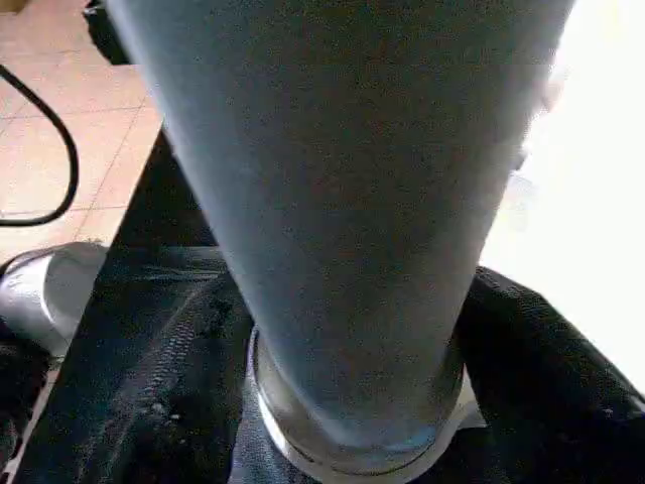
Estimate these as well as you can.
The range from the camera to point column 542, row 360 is 69 millimetres.
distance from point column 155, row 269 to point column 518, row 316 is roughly 160 millimetres
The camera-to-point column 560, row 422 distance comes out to 62 millimetres.
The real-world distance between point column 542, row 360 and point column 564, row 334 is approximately 7 millimetres.
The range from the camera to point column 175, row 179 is 222 millimetres.
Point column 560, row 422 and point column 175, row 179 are 211 millimetres apart.
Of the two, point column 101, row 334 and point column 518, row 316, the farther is point column 101, row 334.
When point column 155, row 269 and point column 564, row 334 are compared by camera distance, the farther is point column 155, row 269.
